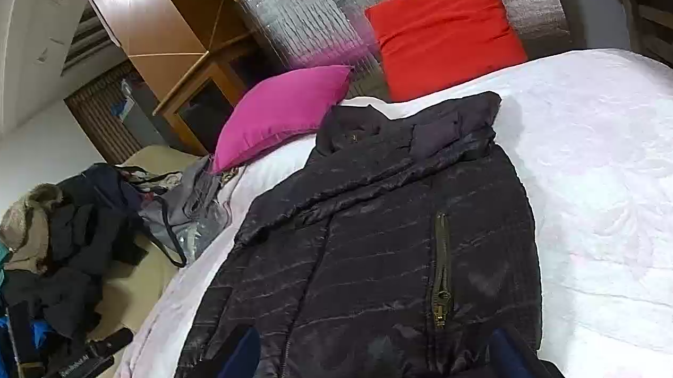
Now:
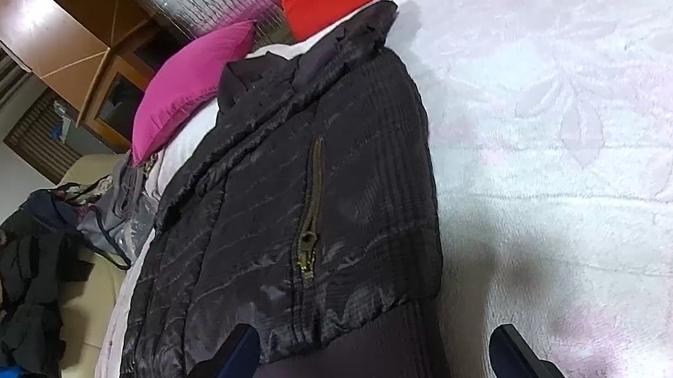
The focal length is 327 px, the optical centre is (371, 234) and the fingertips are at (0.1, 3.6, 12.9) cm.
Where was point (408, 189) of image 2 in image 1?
[529, 277]
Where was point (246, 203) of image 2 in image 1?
[363, 250]
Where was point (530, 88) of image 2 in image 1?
[607, 211]
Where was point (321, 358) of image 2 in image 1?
out of view
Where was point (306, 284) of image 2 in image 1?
[437, 330]
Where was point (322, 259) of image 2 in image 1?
[454, 313]
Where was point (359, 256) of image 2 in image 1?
[488, 316]
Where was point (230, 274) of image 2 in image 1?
[355, 309]
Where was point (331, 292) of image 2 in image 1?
[464, 338]
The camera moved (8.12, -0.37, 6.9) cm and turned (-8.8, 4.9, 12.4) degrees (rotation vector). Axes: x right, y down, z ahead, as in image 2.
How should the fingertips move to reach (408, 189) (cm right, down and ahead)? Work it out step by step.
Same point in image 1: (529, 277)
Lens distortion: too large to triangulate
Depth by eye ≈ 16.7 cm
Right of the camera = (x - centre x) · depth / focal length = (408 - 371) · 16.7 / 327 = 1.9 cm
Down from the camera = (y - centre y) · depth / focal length = (189 - 234) · 16.7 / 327 = -2.3 cm
Offset = (right, down, depth) - fingertips = (1.9, -2.3, 16.7) - (0.1, 3.6, 12.9) = (1.8, -5.9, 3.8) cm
Would the fingertips close on that exact spot? no
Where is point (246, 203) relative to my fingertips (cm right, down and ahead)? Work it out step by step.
Same point in image 1: (363, 250)
Lens distortion: too large to triangulate
Depth by eye ≈ 31.2 cm
Right of the camera ≈ -12.6 cm
Down from the camera ≈ -3.1 cm
Offset = (right, down, depth) - fingertips = (-12.6, -3.1, 31.2) - (0.1, 3.6, 12.9) = (-12.7, -6.7, 18.3) cm
Would the fingertips close on that exact spot? no
